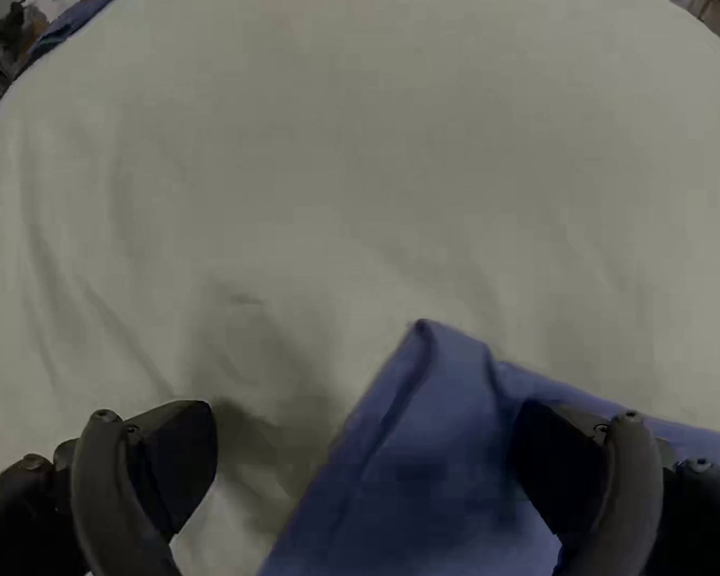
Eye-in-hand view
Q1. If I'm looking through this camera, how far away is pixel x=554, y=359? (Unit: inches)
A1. 3.5 inches

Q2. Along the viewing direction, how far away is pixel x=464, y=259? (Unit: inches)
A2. 3.8 inches

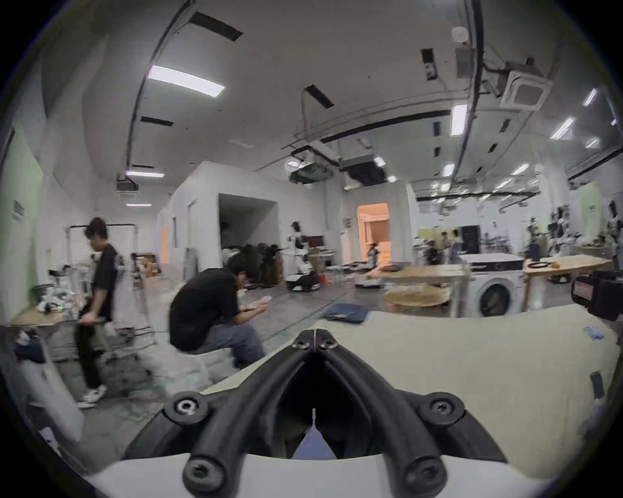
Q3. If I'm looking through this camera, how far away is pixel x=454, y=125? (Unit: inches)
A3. 101.5 inches

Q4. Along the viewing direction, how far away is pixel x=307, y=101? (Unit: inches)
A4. 171.7 inches

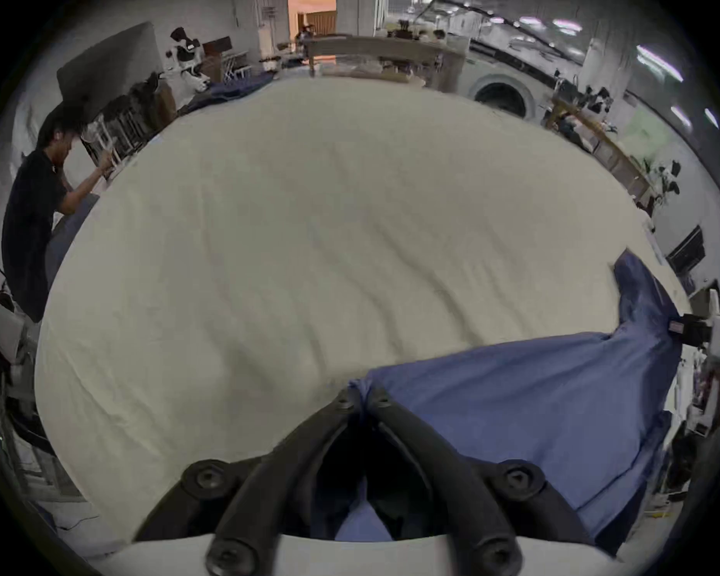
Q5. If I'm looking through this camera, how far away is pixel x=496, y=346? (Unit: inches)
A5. 6.7 inches

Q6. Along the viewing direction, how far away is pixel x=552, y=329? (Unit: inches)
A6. 7.3 inches

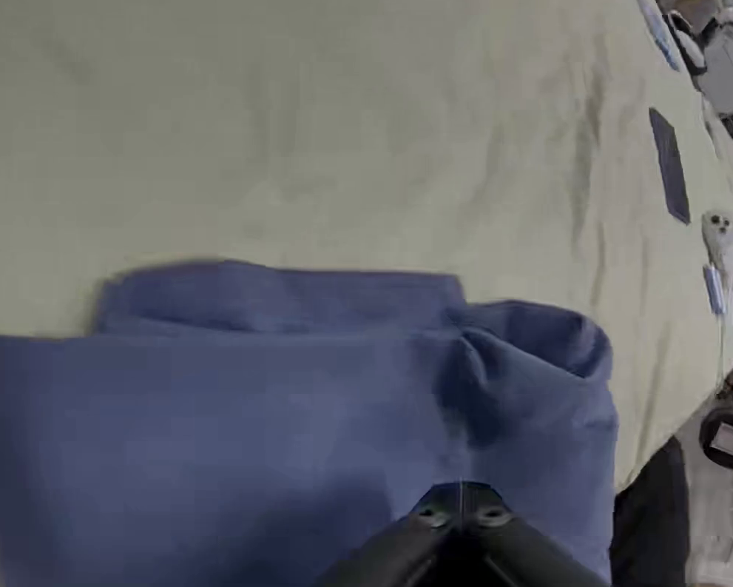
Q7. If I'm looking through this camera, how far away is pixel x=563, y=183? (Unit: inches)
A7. 12.0 inches

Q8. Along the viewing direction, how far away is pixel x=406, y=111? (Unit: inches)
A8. 9.2 inches

